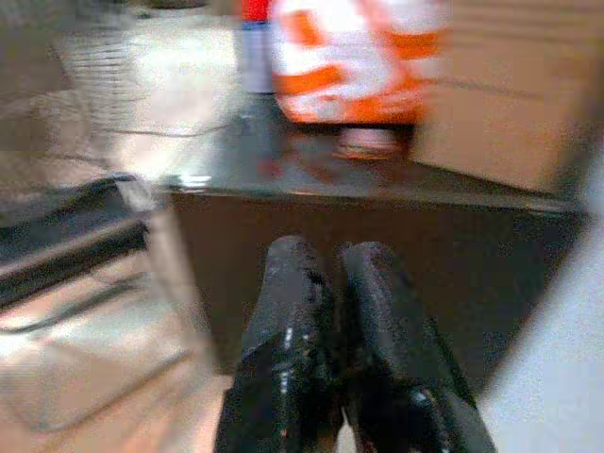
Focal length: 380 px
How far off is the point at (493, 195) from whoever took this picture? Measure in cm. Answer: About 43.2 cm.
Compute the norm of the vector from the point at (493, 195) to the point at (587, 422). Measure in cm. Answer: 29.4 cm or so.
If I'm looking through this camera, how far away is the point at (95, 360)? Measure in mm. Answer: About 834 mm.
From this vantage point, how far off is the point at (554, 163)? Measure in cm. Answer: Depth: 41.5 cm.
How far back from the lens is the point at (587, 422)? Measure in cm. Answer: I'd estimate 45.4 cm.
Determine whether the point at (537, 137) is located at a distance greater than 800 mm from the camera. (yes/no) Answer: No.
